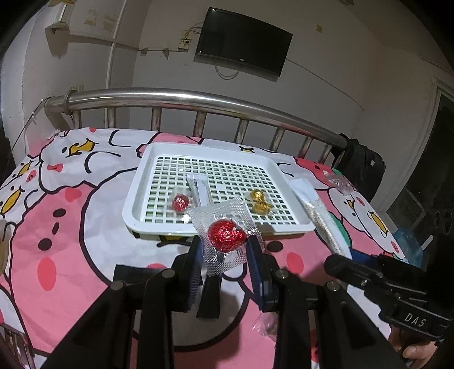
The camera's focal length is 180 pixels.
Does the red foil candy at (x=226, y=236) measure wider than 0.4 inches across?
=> yes
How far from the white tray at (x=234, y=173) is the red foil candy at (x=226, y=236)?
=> approx 11.1 inches
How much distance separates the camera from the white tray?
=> Maybe 15.4 inches.
